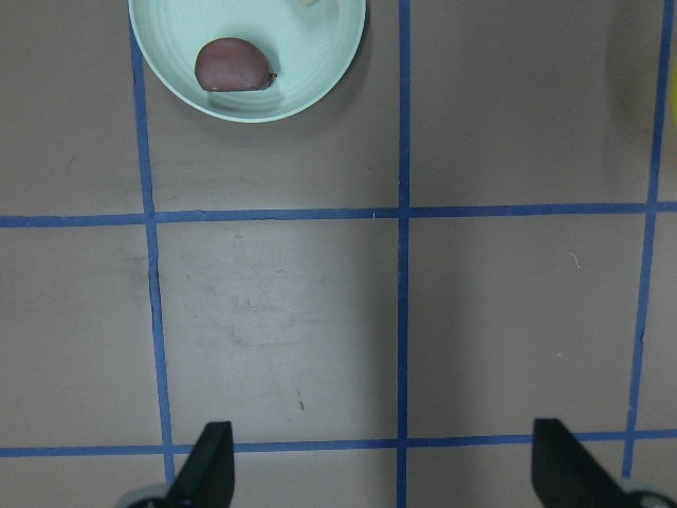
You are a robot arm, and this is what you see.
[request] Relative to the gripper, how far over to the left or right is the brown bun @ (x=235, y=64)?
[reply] Left 10.0 cm.
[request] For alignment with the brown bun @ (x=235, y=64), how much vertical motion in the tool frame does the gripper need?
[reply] Up 18.9 cm.
